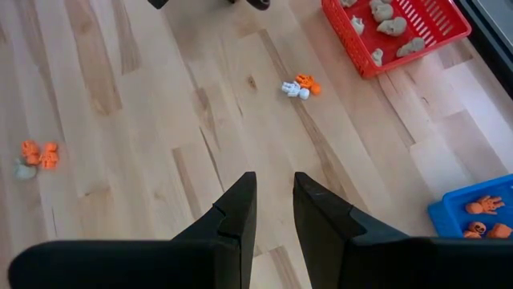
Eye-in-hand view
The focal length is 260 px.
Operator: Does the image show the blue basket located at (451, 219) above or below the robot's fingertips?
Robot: below
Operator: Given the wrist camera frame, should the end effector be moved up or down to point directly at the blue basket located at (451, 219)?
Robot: down
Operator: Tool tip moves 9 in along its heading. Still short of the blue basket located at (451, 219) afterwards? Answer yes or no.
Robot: no
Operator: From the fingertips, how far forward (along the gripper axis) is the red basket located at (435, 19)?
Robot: 9.4 in
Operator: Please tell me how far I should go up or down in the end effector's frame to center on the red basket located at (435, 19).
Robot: up by 3.3 in
